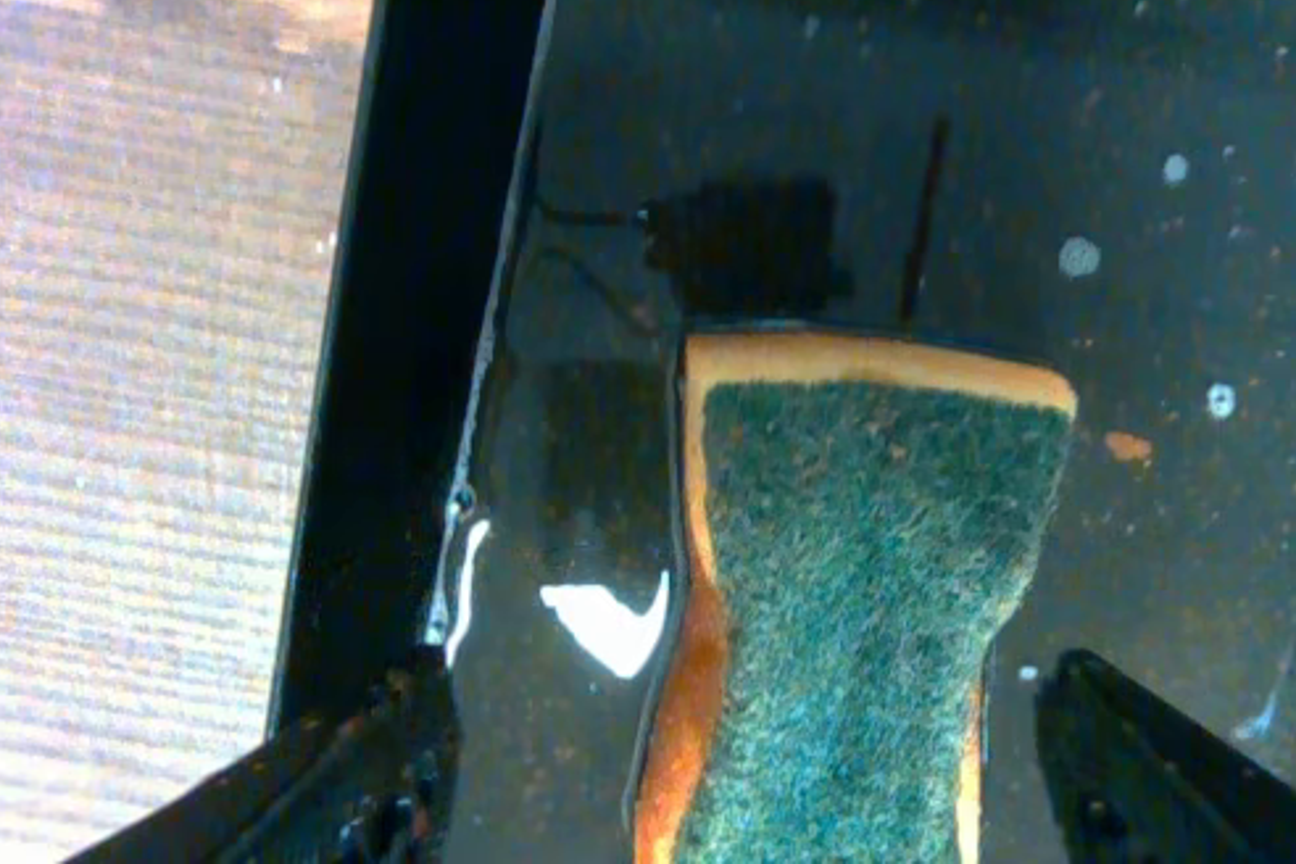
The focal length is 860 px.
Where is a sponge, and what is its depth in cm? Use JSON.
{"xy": [875, 446], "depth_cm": 11.2}
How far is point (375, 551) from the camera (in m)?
0.12
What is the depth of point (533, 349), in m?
0.14
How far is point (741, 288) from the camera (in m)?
0.14
